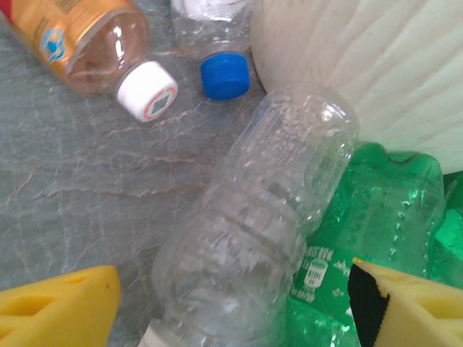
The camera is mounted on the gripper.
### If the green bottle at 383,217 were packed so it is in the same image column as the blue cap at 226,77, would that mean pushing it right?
No

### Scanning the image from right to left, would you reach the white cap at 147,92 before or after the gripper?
After

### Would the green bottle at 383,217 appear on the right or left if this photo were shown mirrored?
Left

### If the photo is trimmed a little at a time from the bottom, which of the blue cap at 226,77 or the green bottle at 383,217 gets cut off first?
The green bottle

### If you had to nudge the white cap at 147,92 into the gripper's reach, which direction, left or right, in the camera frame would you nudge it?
Right

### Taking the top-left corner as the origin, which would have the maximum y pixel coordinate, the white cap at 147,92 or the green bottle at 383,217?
The green bottle

